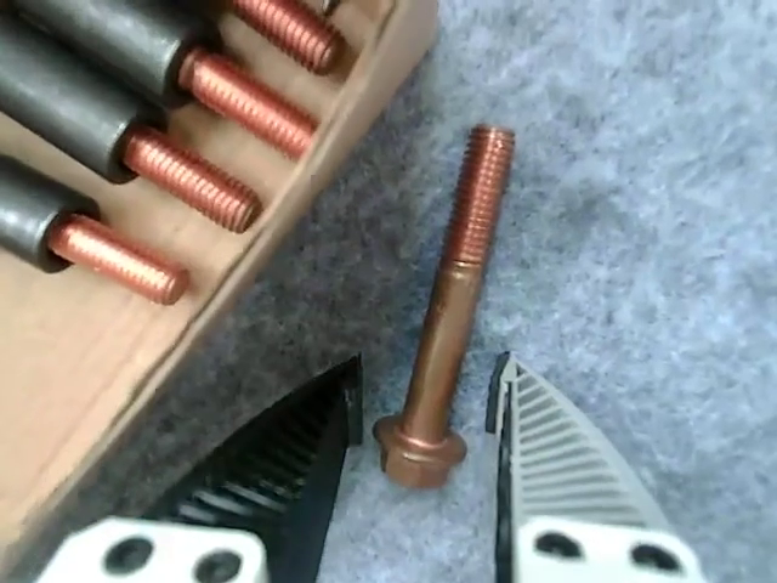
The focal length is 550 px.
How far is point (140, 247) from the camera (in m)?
0.108
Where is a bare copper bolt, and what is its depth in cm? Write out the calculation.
Pixel: (419, 446)
Edges: (412, 488), (465, 155)
Span in the image = sqrt((465 - 412)^2 + (488 - 155)^2) = 337 px
True span ≈ 6.6 cm
Depth = focal length * true span / span in the image = 550 * 6.6 / 337 = 10.8 cm
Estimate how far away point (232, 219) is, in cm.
10.3
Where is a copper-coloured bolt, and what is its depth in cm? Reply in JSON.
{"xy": [174, 169], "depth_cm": 10.1}
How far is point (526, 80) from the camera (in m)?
0.093
